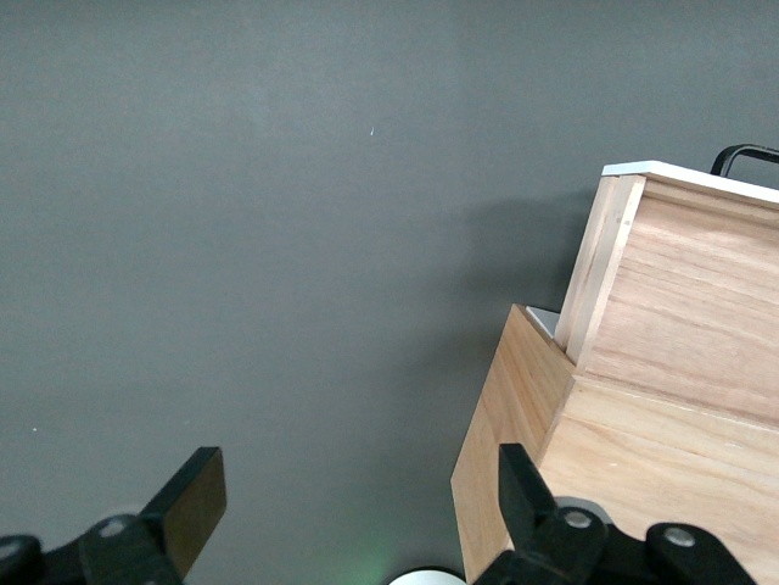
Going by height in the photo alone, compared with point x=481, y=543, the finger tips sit higher.
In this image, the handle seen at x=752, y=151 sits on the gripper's right.
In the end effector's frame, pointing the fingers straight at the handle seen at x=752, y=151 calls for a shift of 294 mm right and 159 mm up.
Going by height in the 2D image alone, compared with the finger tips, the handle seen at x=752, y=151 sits higher.
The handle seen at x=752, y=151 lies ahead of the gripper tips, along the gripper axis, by 220 mm.
